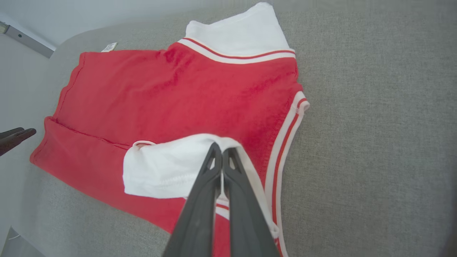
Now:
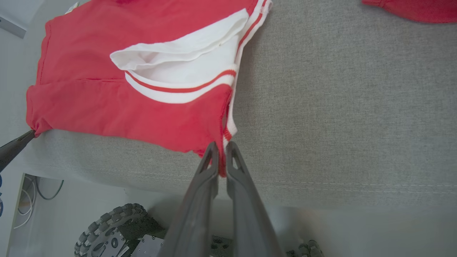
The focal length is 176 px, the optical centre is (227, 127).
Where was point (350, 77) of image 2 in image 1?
out of view
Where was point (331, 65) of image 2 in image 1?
out of view
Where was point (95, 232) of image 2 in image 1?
out of view
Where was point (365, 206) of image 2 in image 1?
out of view
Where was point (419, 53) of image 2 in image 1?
out of view
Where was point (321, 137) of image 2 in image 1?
out of view
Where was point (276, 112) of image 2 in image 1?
out of view
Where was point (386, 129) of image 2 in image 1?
out of view
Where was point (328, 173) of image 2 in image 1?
out of view
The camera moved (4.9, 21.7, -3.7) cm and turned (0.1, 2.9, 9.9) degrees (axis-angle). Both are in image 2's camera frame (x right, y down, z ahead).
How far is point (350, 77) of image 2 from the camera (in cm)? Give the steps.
Same point in image 1: out of view, so can't triangulate
Estimated depth ≈ 14.9 cm
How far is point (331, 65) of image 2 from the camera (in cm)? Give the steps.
Same point in image 1: out of view, so can't triangulate
Estimated depth ≈ 15.4 cm
